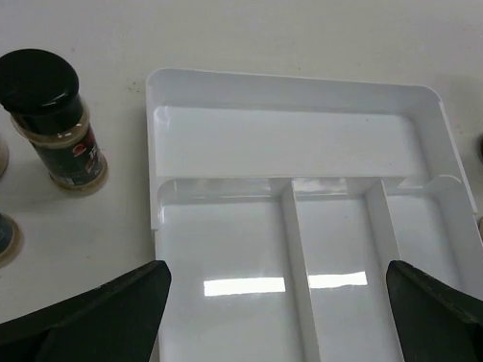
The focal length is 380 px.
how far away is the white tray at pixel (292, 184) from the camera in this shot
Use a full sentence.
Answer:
The camera is separated from the white tray at pixel (292, 184) by 0.292 metres.
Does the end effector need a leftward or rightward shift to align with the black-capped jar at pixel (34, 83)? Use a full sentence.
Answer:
To reach the black-capped jar at pixel (34, 83), the hand has to go left.
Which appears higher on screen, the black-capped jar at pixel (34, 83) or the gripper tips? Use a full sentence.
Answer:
The black-capped jar at pixel (34, 83) is higher in the photo.
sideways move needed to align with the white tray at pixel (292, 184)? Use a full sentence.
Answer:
Centering the tool tip on the white tray at pixel (292, 184) calls for a sideways translation of 0.008 metres right.
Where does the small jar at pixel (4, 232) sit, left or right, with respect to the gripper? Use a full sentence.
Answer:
Aligning the TCP with the small jar at pixel (4, 232) requires a shift to the left.
